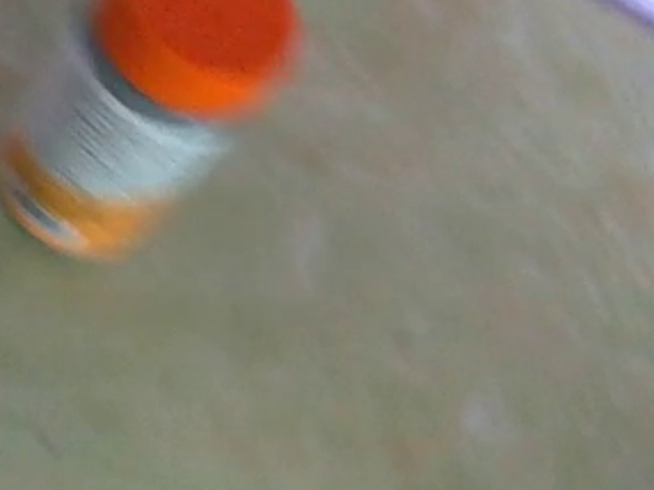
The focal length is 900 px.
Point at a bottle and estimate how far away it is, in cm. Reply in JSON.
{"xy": [186, 46], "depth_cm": 22.1}
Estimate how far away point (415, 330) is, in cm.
37.2
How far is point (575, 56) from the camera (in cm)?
54.6
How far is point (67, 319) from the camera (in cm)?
28.6
